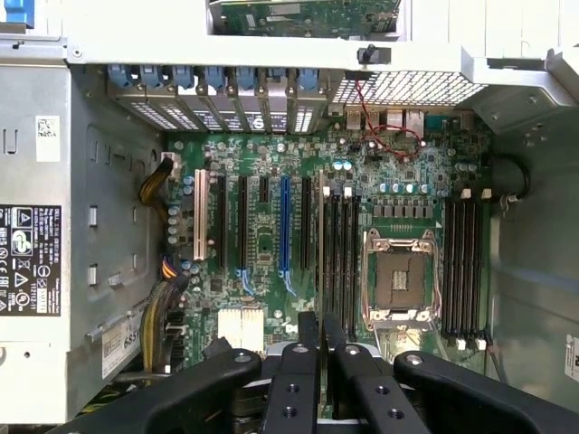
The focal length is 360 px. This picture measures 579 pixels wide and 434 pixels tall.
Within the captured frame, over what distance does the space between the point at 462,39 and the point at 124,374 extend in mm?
455

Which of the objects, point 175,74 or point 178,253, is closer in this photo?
point 175,74

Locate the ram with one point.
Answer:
(321, 271)

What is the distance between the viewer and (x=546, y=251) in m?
0.29

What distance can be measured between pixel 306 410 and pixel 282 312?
0.28 metres

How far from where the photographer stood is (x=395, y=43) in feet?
0.66

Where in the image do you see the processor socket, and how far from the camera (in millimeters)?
[400,280], 356 millimeters

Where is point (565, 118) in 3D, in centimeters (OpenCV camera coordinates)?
(20.5, -7.6, 26.0)

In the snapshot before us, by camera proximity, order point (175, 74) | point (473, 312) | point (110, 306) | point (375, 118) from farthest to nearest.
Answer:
1. point (473, 312)
2. point (375, 118)
3. point (110, 306)
4. point (175, 74)

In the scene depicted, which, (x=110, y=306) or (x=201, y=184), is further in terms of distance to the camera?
(x=201, y=184)

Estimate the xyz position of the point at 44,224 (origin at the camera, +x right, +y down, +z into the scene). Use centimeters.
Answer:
(-14.1, 0.2, 20.4)

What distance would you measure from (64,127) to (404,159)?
280 millimetres

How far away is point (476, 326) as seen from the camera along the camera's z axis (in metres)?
0.36

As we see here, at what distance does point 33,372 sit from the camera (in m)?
0.21

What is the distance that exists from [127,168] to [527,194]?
33.9 centimetres

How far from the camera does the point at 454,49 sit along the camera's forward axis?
202 millimetres

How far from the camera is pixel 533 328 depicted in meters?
0.30

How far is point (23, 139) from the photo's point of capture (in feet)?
0.66

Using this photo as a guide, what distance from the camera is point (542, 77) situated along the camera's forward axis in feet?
0.72
